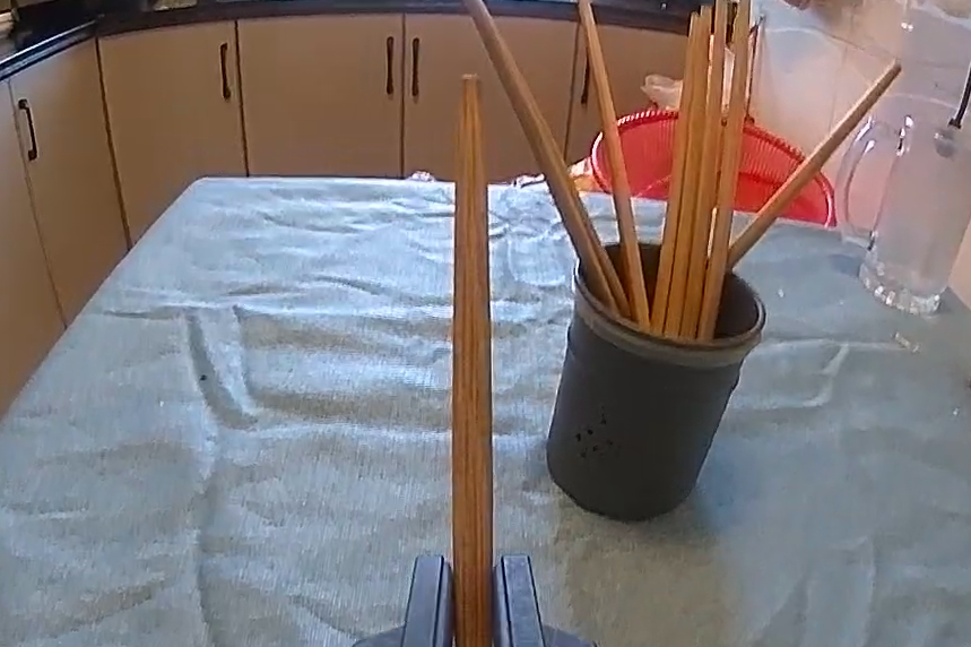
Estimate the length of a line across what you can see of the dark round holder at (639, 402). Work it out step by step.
Real size ≈ 7.0 cm
Opposite edges: (561, 377), (726, 405)
Size in pixels = √((726 − 561)² + (405 − 377)²) = 167 px
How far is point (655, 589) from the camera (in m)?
0.28
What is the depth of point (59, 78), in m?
1.16
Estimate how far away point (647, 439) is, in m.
0.28
